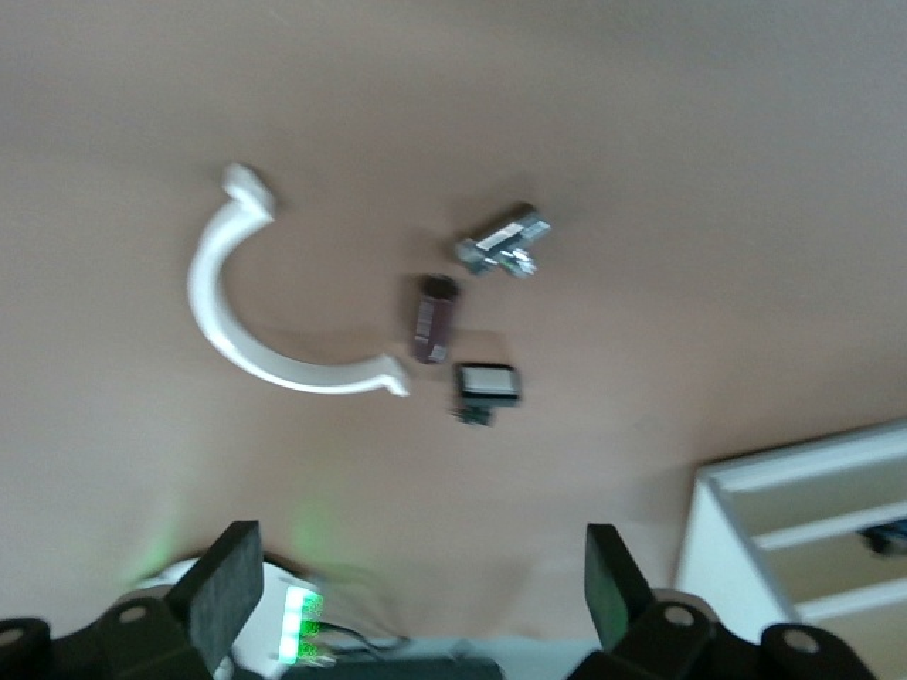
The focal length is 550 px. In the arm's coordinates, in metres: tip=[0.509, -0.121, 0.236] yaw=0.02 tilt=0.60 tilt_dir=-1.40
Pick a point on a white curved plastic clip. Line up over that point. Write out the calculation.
White curved plastic clip: pixel (247, 213)
Where the gripper would land: (399, 209)
Error right in the picture ≈ -0.089 m
Error up in the picture ≈ 0.013 m
Picture right, in the arm's axes = (cos(yaw), sin(yaw)) = (cos(0.02), sin(0.02)) = (1.000, 0.020)
Picture up, in the arm's axes = (-sin(yaw), cos(yaw)) = (-0.020, 1.000)
Move = error right × picture right + error up × picture up = -0.089 × (1.000, 0.020) + 0.013 × (-0.020, 1.000) = (-0.089, 0.011) m
New position = tip + move = (0.509, -0.121) + (-0.089, 0.011) = (0.420, -0.110) m
Length of the move = √((-0.089)² + 0.011²) = 0.090 m
Lined up to begin with (within 0.02 m)? 0.090 ≥ 0.02, so no
